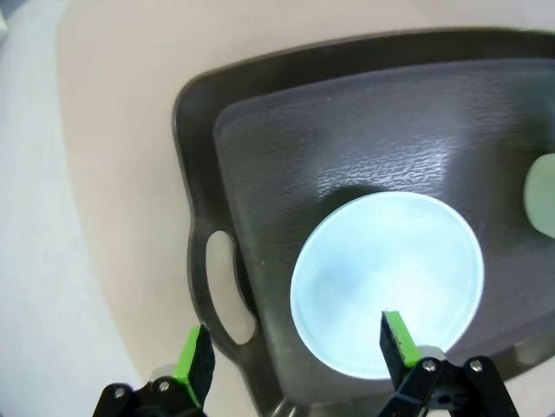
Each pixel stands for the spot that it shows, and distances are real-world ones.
How far from the spot at (71, 182) is the spot at (520, 223)? Tell me briefly. About 37.5 centimeters, straight-line.
how far away is the spot at (520, 223) from the camera in this shot
Tell me briefly. 21.6 centimeters, roughly.
Let me know the depth of the spot at (115, 72). Tell me briefly. It's roughly 19.7 centimeters from the lens.
I need to know: is the spot at (77, 264) over 10 centimeters from the camera? (Y/N) Y.
Depth reading at the spot at (47, 121)? Tell me briefly. 20.0 centimeters or so.
Report the depth value at the spot at (350, 193). Tell me briefly. About 20.7 centimeters.
Camera distance of the spot at (71, 182)? Tell me briefly. It's 20.8 centimeters away.
Estimate the distance from the camera to the spot at (107, 170). Tell me briefly. 20.7 centimeters from the camera.
